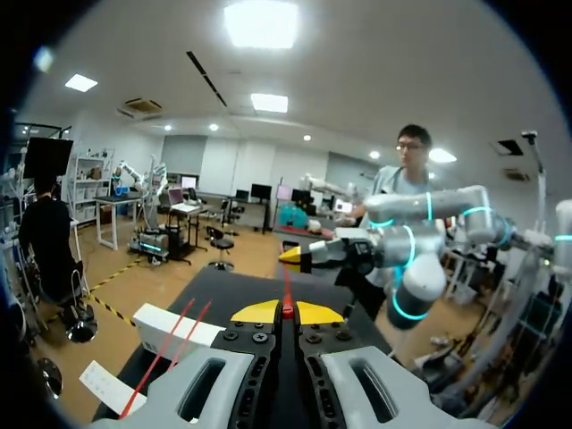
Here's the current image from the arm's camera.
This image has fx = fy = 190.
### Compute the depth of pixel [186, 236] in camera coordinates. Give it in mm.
From where the picture was taken, pixel [186, 236] is about 3158 millimeters away.

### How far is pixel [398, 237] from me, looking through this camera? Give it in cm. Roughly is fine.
Looking through the camera, pixel [398, 237] is about 38 centimeters away.

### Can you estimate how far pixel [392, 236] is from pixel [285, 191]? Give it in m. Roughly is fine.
A straight line from pixel [285, 191] to pixel [392, 236] would be 4.34 meters long.

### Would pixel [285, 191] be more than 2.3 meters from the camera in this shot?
Yes.

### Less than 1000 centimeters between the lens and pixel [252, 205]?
Yes.

